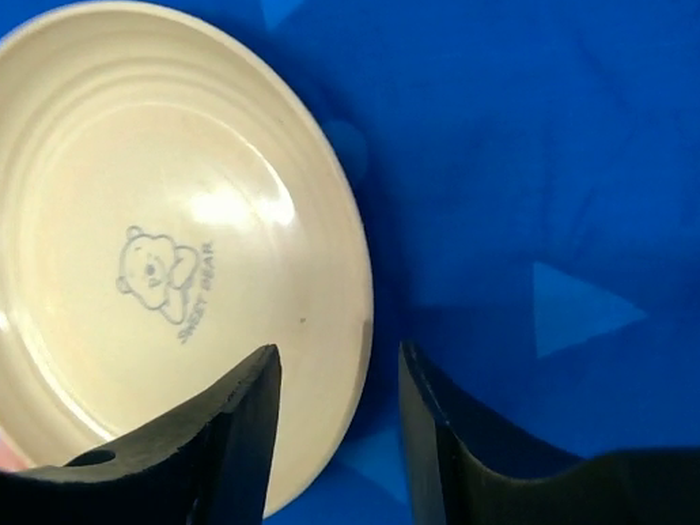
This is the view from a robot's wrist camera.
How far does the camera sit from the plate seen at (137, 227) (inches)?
8.6 inches, roughly.
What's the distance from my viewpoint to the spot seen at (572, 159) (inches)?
Around 6.3 inches.
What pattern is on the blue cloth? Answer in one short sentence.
The blue cloth has lighter blue shapes on it, including triangles.
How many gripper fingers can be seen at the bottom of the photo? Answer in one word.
Two
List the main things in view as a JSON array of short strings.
["plate", "blue cloth", "gripper fingers"]
